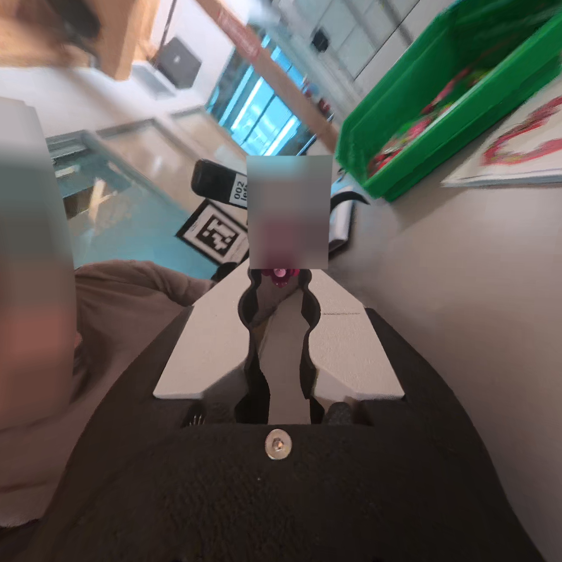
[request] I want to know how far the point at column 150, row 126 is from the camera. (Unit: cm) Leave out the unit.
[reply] 284
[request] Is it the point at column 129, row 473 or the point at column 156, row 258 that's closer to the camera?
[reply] point at column 129, row 473
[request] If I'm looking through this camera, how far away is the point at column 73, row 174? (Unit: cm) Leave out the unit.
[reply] 228
